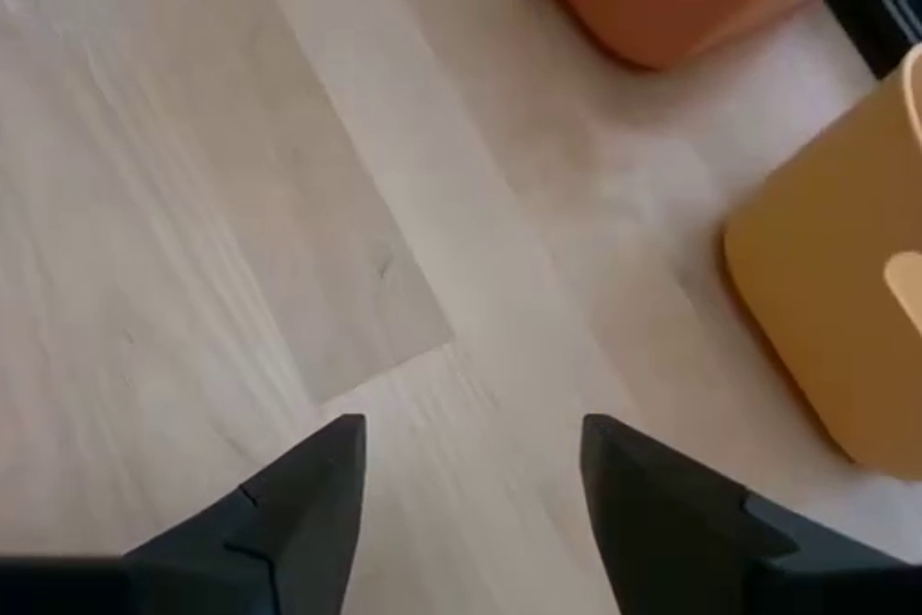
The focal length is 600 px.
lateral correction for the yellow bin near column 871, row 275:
right
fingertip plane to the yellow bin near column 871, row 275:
2.9 inches
